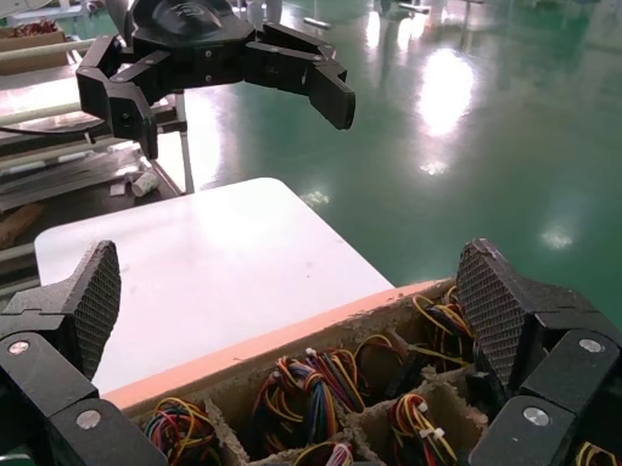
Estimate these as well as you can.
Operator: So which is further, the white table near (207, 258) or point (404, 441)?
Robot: I think the white table near (207, 258).
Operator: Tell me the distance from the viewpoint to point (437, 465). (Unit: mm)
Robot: That's 385mm.
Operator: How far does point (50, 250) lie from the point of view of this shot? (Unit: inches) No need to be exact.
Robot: It's about 40in away.
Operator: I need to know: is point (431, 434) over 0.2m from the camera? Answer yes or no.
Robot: Yes.
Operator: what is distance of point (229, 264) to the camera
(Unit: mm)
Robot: Approximately 994mm.
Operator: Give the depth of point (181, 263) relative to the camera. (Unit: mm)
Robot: 988mm from the camera.
